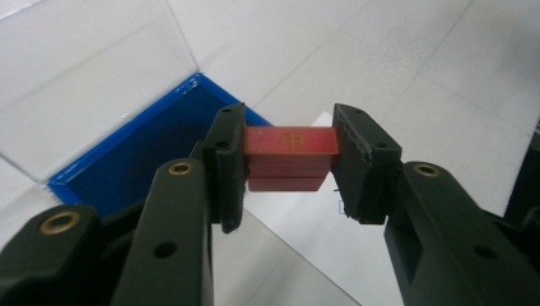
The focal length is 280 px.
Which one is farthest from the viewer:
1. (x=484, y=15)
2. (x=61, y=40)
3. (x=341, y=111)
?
(x=484, y=15)

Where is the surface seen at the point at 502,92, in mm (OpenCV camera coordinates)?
(222, -58, 262)

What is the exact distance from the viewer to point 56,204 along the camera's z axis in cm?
18.4

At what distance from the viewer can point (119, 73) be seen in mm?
242

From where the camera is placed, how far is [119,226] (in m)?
0.07

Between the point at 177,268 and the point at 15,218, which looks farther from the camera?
the point at 15,218

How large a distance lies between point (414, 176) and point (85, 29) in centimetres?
31.5

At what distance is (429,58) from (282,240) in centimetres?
23.8

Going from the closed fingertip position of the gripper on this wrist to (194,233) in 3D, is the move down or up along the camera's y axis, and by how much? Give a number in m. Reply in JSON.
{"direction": "down", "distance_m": 0.021}

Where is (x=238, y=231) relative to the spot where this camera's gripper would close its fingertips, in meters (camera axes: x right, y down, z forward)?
(-0.025, 0.056, 0.075)

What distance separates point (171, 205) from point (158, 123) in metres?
0.16

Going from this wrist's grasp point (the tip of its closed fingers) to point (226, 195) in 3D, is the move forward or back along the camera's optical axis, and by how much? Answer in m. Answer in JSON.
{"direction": "back", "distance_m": 0.023}

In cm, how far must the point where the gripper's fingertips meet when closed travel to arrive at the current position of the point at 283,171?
1.2

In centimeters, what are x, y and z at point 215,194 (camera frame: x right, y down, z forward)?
(-1.7, 1.3, 8.5)

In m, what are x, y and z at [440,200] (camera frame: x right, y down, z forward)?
(0.040, 0.011, 0.065)

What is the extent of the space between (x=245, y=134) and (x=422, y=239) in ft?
0.21

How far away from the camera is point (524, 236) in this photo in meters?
0.07

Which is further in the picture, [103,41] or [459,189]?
[103,41]

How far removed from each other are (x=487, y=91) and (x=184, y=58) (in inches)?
11.36

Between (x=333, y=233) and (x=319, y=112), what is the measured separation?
10.1cm

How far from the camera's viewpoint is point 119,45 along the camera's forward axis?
10.17 inches

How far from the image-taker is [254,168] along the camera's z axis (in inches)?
4.22

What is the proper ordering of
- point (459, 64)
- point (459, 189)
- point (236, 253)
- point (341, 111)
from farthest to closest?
point (459, 64)
point (236, 253)
point (341, 111)
point (459, 189)

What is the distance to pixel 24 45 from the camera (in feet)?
0.83

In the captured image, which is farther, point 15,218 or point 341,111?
point 15,218

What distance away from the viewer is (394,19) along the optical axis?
305mm

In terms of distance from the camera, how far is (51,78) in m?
0.23
